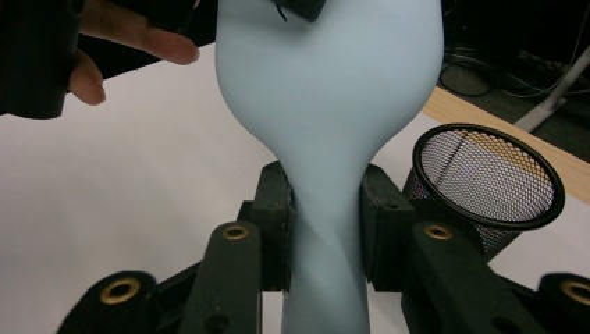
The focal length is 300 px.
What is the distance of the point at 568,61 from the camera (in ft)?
4.948

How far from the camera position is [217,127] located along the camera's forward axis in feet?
1.197

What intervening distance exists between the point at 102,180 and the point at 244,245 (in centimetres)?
30.9

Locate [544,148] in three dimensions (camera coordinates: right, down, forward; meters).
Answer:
(0.315, -0.023, 0.378)

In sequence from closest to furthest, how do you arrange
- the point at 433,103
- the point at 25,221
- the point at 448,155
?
1. the point at 448,155
2. the point at 25,221
3. the point at 433,103

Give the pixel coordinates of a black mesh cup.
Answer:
(483, 184)

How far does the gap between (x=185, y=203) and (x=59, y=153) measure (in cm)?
17.0

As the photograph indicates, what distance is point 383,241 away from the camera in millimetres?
75

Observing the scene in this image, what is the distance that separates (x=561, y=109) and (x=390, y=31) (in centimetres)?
186.9

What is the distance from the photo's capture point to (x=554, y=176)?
0.627 feet

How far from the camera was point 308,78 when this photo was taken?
7.1 cm

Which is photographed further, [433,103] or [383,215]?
[433,103]

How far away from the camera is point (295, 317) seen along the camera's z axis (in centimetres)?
9.1

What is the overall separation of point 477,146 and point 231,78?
0.711 ft

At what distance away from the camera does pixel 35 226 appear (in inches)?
10.84

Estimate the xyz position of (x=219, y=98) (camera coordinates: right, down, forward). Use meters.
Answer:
(-0.100, -0.091, 0.403)

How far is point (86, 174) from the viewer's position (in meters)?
0.315

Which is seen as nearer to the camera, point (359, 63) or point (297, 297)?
point (359, 63)
